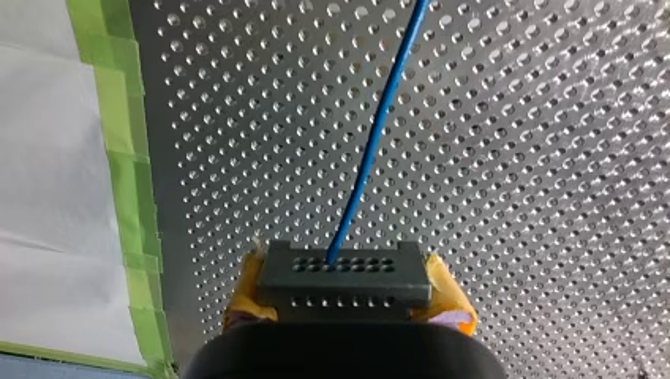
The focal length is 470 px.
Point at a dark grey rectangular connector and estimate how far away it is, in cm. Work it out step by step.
Location: (373, 286)
Endpoints: (258, 281), (429, 281)
Apparent span = 429 − 258 = 171 px
Physical span ≈ 4.1 cm
Depth = focal length × physical span ÷ apparent span = 470 × 4.1 ÷ 171 = 11.3 cm
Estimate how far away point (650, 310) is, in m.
0.474
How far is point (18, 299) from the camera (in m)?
0.603
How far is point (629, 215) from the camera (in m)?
0.412
